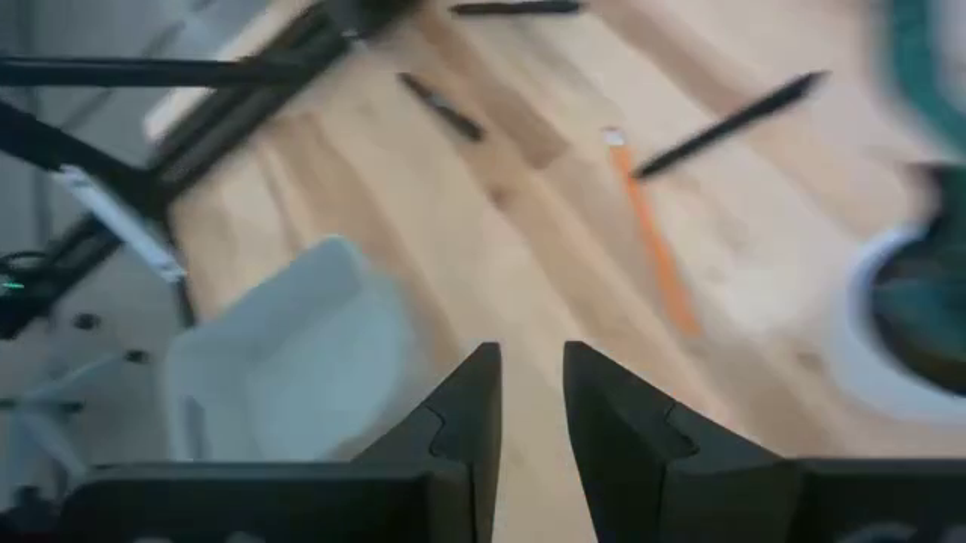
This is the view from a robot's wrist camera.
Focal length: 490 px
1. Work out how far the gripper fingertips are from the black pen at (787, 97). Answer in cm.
Roughly 35.4 cm.
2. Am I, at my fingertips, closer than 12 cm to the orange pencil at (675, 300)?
No.
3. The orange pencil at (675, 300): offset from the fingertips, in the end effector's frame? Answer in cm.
The gripper should go 12.1 cm right, 8.2 cm down and 21.9 cm forward.
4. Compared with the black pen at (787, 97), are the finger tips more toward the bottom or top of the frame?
The finger tips are nearer the bottom of the frame than the black pen at (787, 97).
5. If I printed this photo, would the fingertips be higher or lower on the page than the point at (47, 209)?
In the photo, the fingertips appear lower than the point at (47, 209).
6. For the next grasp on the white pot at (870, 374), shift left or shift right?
Right, as far as I can tell.
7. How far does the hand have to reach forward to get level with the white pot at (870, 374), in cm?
Something like 15.5 cm.
